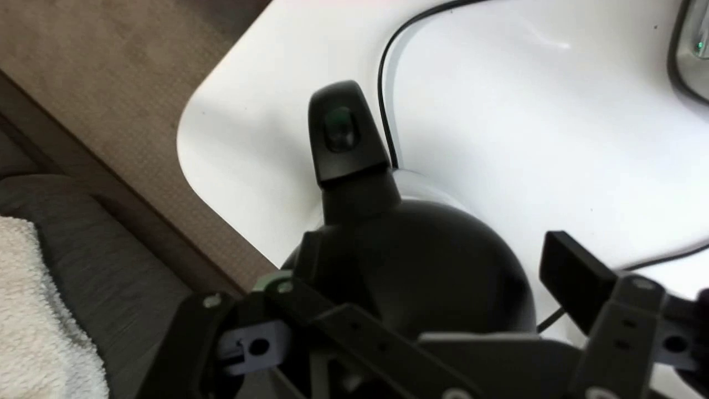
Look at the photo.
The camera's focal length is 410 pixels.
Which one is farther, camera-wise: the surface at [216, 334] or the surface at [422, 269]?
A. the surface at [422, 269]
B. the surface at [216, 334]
A

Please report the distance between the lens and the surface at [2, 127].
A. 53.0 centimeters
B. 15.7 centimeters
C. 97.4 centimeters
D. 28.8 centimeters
C

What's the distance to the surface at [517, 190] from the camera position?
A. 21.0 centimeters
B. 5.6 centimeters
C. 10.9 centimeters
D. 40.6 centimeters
D

